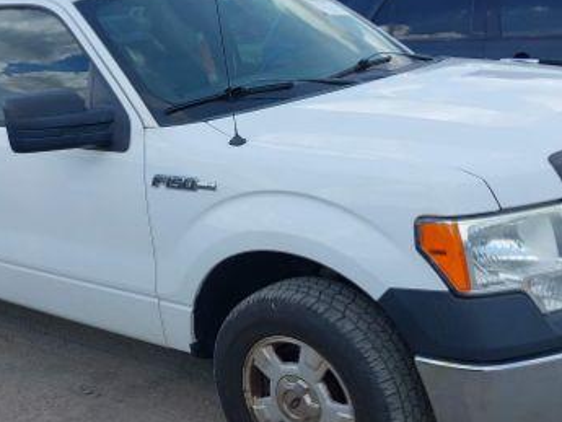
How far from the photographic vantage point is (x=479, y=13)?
23.4 ft

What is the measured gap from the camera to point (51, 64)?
4.22m

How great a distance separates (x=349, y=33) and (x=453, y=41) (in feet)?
9.17

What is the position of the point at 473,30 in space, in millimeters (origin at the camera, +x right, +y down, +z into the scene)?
(1378, -1298, 7168)

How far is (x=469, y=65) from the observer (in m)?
4.45

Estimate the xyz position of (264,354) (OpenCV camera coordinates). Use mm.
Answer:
(-58, 511, 3475)

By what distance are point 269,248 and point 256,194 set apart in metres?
0.19

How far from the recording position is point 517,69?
14.0ft

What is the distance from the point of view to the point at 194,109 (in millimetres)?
3795

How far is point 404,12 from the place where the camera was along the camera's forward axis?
761cm

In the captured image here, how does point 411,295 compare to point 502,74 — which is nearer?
point 411,295

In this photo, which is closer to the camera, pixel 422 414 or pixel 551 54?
pixel 422 414

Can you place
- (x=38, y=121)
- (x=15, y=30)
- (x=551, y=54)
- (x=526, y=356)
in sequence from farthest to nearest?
1. (x=551, y=54)
2. (x=15, y=30)
3. (x=38, y=121)
4. (x=526, y=356)

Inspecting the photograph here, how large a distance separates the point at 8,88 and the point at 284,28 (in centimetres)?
128

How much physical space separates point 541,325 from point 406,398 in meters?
0.51

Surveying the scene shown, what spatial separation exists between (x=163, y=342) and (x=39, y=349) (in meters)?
1.67

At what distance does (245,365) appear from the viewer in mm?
3538

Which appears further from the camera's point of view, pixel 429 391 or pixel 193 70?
pixel 193 70

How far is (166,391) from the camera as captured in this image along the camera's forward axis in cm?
463

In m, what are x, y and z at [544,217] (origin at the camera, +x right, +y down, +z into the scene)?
(0.78, 0.02, 2.96)

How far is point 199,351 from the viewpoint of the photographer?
12.6 feet

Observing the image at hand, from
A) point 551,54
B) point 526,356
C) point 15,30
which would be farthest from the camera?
point 551,54

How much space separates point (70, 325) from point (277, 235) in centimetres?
274
